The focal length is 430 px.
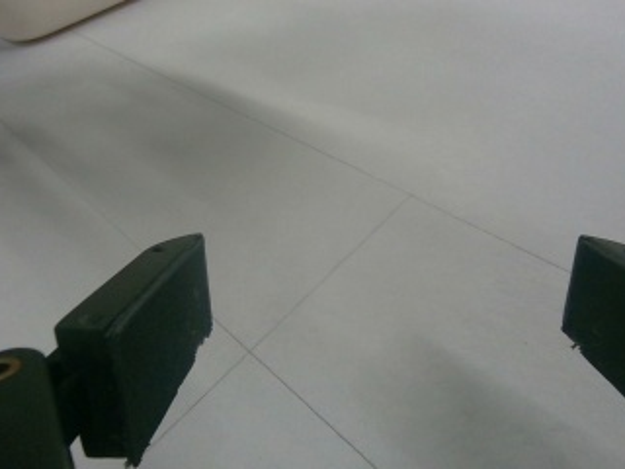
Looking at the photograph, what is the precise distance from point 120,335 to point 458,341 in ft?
0.349

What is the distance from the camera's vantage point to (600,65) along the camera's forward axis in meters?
0.222

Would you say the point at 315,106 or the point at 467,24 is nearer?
the point at 315,106

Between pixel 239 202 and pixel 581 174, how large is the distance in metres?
0.151

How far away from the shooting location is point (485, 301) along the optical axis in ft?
0.470

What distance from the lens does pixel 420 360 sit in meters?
0.134

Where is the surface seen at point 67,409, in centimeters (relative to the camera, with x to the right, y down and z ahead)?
(-3.5, 2.5, 6.4)

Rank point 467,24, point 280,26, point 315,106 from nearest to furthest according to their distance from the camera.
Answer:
point 315,106, point 467,24, point 280,26

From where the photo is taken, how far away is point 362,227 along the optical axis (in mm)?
175

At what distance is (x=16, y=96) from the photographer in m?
0.304

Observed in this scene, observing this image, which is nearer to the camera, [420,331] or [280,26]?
[420,331]

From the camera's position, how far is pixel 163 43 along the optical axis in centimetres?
32.5

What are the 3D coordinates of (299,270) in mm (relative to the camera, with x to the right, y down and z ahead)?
(-5, 14, 166)

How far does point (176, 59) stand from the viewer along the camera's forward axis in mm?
305

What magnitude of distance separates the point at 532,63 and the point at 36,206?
27.6 centimetres

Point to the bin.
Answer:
[30, 16]

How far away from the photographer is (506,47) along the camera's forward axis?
248 mm

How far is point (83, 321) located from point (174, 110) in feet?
0.723
